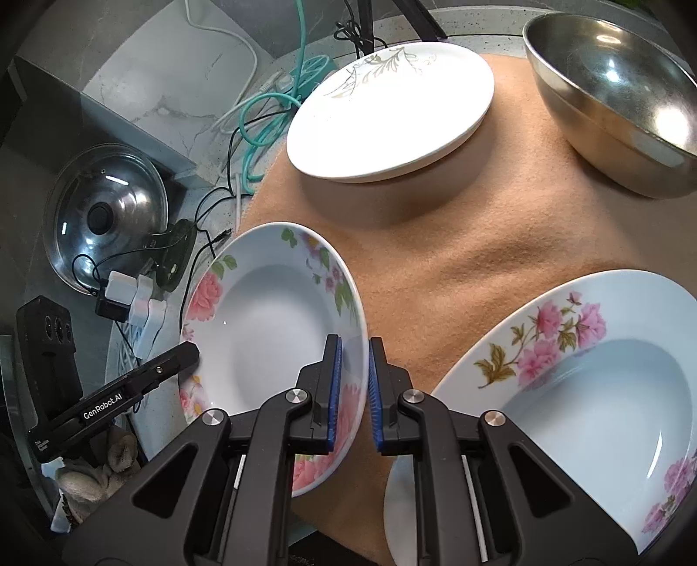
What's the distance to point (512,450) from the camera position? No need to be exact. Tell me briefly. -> 52 mm or so.
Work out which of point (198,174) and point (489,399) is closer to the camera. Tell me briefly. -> Point (489,399) is closer to the camera.
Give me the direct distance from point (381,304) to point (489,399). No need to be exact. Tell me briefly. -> It comes to 82 mm.
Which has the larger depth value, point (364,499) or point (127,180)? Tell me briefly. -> Point (127,180) is the farther one.
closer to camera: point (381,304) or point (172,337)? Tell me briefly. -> I'd say point (381,304).
